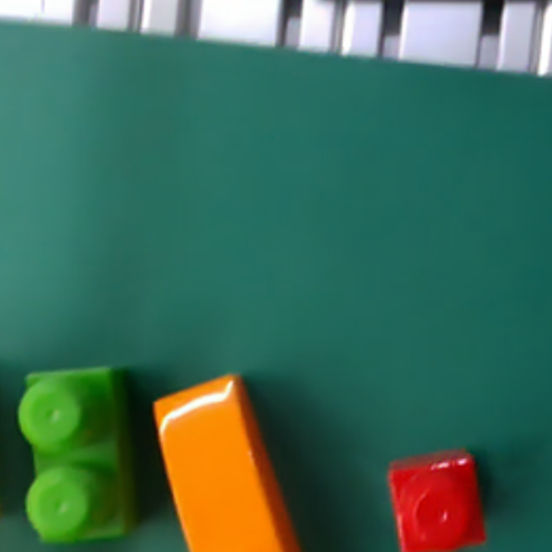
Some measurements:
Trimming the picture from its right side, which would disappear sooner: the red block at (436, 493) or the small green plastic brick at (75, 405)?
The red block.

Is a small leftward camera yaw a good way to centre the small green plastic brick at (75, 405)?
Yes.

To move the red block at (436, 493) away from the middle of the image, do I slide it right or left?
Right.

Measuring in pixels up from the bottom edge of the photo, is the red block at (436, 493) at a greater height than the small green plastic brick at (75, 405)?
No.

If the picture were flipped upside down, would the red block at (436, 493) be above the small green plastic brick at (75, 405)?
Yes.

